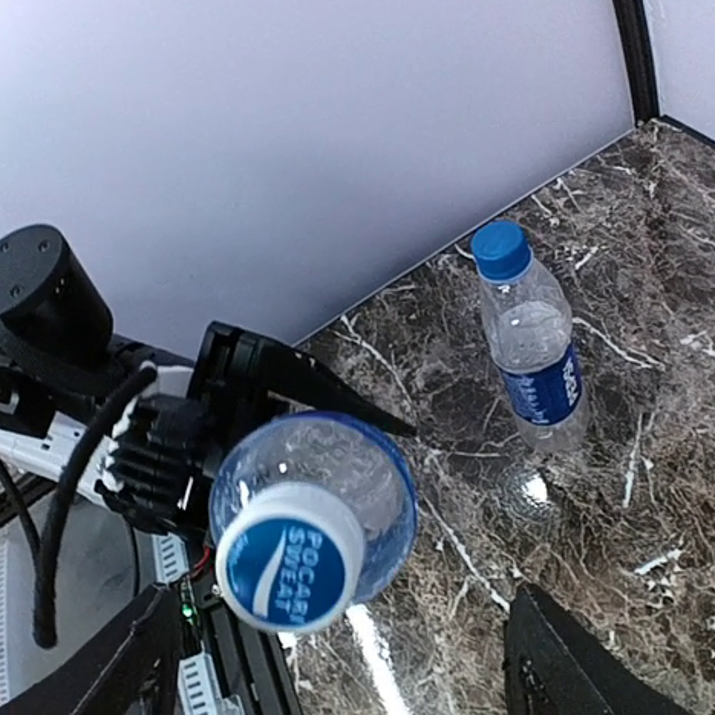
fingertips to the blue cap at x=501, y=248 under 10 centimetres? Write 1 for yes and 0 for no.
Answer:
0
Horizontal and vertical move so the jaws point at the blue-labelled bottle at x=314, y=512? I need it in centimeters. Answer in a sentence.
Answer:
The gripper is lined up with the blue-labelled bottle at x=314, y=512 once it moves 0.6 centimetres to the left and 1.4 centimetres up.
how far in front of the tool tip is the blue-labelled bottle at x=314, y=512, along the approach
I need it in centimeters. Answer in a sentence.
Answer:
Along where the gripper points, the separation between its tips and the blue-labelled bottle at x=314, y=512 is 1.5 centimetres.
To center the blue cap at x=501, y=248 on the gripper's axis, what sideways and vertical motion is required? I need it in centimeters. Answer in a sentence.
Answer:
The in-plane displacement from the gripper axis to the blue cap at x=501, y=248 amounts to 8.2 centimetres to the right and 2.1 centimetres up.
